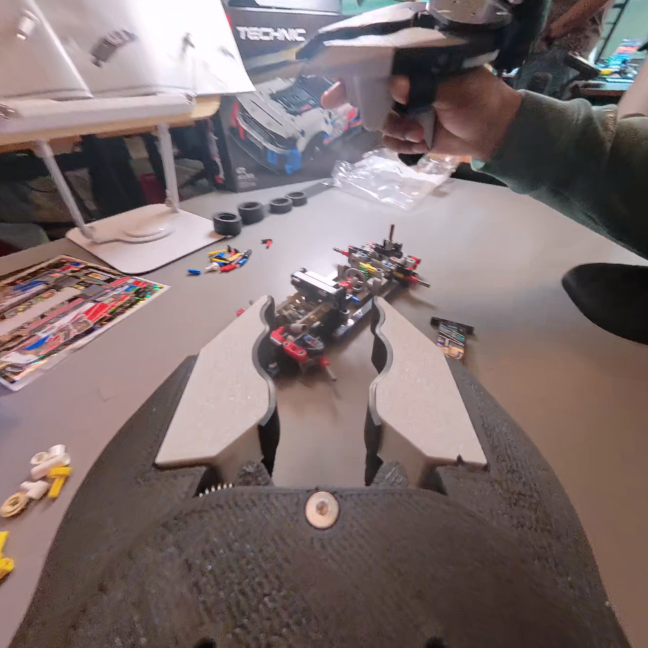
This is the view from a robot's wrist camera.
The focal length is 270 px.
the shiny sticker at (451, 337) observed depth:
9.7 inches
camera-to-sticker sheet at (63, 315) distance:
11.5 inches
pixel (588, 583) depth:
1.8 inches
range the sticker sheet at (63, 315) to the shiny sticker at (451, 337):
15.7 inches
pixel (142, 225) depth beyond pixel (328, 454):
9.8 inches
